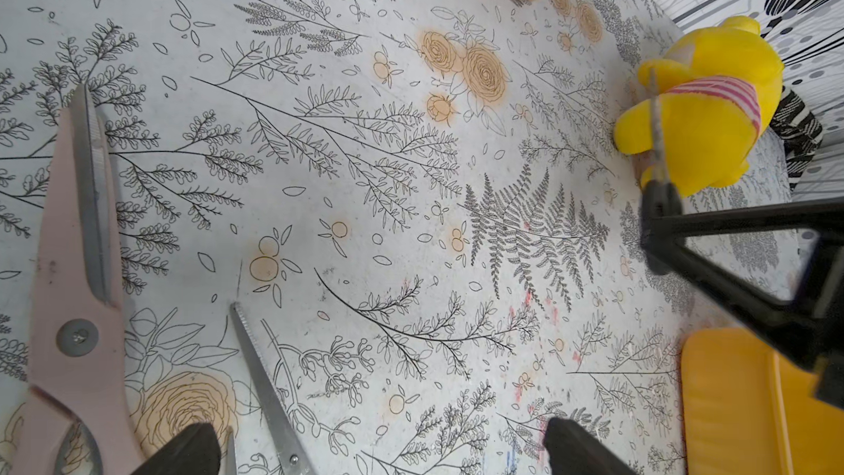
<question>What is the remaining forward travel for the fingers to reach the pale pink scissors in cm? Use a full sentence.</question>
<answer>Ignoring sideways offset, the pale pink scissors are ahead of the fingertips along the gripper's pointing direction by 2.8cm.</answer>
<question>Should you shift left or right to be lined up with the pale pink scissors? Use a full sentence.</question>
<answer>With respect to the fingers, the pale pink scissors are located on the left.</answer>
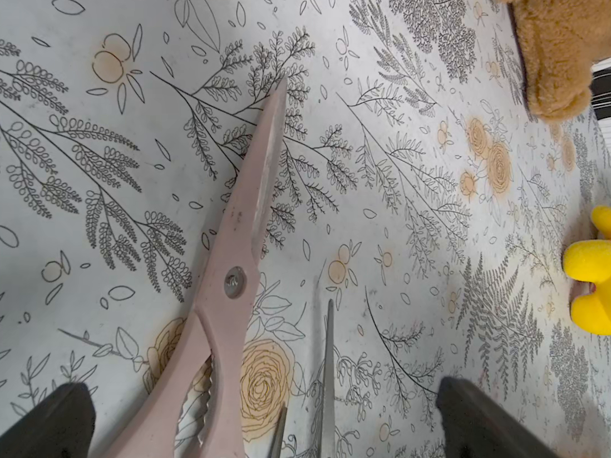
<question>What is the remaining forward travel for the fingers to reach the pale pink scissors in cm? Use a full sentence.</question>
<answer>Ignoring sideways offset, the pale pink scissors are ahead of the fingertips along the gripper's pointing direction by 4.2cm.</answer>
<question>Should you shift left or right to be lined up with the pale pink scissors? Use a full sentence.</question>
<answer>With respect to the fingers, the pale pink scissors are located on the left.</answer>
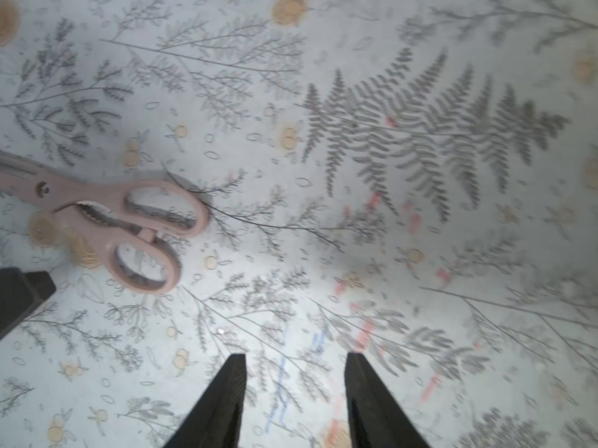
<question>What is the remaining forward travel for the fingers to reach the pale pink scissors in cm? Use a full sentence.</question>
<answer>Ignoring sideways offset, the pale pink scissors are ahead of the fingertips along the gripper's pointing direction by 12.5cm.</answer>
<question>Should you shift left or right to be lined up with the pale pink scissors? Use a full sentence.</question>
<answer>With respect to the fingers, the pale pink scissors are located on the left.</answer>
